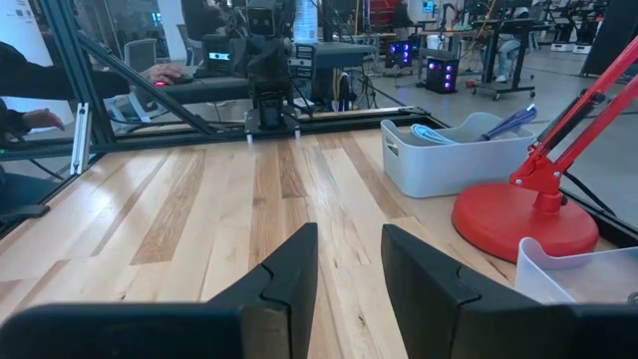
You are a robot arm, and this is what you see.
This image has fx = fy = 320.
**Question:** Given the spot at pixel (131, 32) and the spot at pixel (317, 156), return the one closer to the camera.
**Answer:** the spot at pixel (317, 156)

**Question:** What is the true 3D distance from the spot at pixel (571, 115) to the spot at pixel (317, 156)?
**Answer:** 40.3 cm

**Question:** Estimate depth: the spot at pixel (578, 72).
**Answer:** 522.0 cm

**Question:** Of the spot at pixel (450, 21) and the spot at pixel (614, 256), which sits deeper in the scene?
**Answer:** the spot at pixel (450, 21)

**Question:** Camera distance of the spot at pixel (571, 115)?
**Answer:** 32.9 cm

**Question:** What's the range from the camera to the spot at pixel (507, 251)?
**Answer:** 34.1 cm

